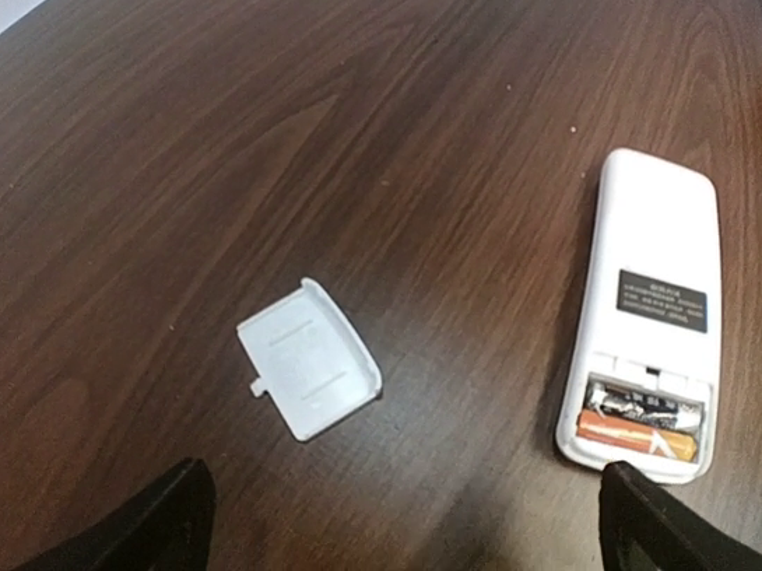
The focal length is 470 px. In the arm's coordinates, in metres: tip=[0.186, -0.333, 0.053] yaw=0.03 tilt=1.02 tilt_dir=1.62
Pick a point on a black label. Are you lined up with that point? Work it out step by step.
Black label: pixel (645, 297)
Going straight down, the gripper lands at: (409, 503)
Gap right in the image: about 0.082 m
Gap up in the image: about 0.062 m
Image right, in the arm's axes = (cos(yaw), sin(yaw)) = (cos(0.03), sin(0.03)) = (1.000, 0.030)
Image up, in the arm's axes = (-sin(yaw), cos(yaw)) = (-0.030, 1.000)
Move = gap right * image right + gap up * image up = 0.082 * (1.000, 0.030) + 0.062 * (-0.030, 1.000) = (0.080, 0.064) m
New position = tip + move = (0.186, -0.333) + (0.080, 0.064) = (0.266, -0.269) m
Length of the move = sqrt(0.080^2 + 0.064^2) = 0.102 m
Lined up (within 0.02 m)? 0.102 >= 0.02, so no
